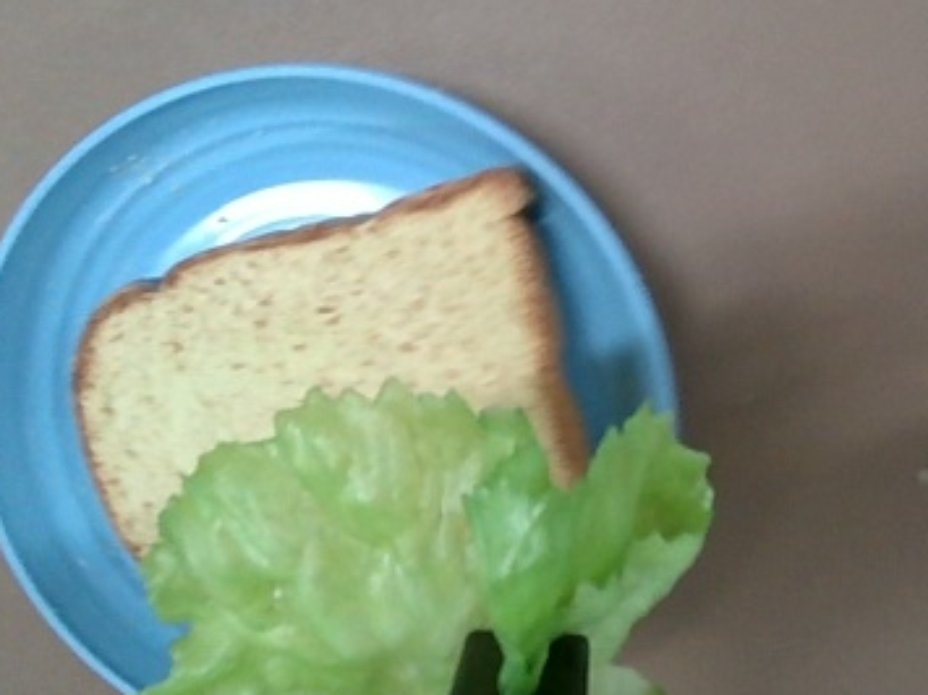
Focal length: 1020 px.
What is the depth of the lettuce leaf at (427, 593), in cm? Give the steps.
Real size ≈ 9.2 cm
Edges: (148, 580), (652, 605)
Apparent size = √((652 − 148)² + (605 − 580)²) = 505 px
Distance = focal length × real size / apparent size = 1020 × 9.2 / 505 = 18.6 cm
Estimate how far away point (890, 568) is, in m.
0.30
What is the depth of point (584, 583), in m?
0.16
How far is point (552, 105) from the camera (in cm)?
29.0
